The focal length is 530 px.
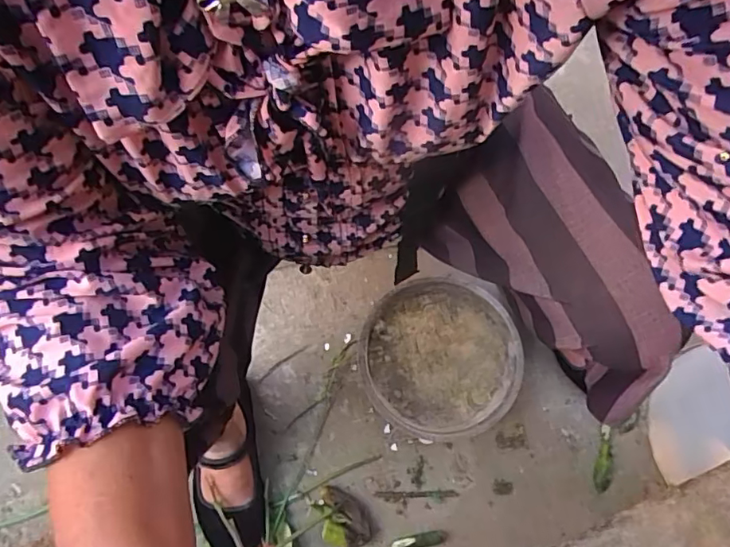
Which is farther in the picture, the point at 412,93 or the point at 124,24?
the point at 412,93

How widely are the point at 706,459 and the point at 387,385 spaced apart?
405mm

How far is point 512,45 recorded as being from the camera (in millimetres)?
236

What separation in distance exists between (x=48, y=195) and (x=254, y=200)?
0.463ft

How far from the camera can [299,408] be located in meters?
0.776

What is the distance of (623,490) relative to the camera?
72.2 cm

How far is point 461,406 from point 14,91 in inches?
25.92

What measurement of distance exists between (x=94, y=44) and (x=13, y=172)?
0.262 feet

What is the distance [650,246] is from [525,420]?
21.02 inches

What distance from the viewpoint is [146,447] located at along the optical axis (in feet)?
0.871

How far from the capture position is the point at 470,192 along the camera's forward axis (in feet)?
1.505

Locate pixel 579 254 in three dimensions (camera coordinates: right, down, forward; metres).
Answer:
(0.158, -0.014, 0.382)

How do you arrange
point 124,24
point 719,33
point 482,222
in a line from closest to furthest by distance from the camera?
point 719,33, point 124,24, point 482,222

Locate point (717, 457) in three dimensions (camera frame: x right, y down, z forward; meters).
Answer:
(0.412, 0.215, 0.600)

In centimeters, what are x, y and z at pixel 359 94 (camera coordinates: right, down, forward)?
(-0.3, -9.3, 27.4)

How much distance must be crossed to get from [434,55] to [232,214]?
0.754 feet

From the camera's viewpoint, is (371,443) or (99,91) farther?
(371,443)

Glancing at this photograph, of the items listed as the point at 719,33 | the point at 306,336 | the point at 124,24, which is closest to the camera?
the point at 719,33

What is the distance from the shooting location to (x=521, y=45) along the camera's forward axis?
22.9 centimetres

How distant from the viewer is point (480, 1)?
0.690 feet

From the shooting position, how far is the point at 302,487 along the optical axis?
739 mm

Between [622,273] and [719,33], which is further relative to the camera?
[622,273]

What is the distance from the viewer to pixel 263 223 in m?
0.429
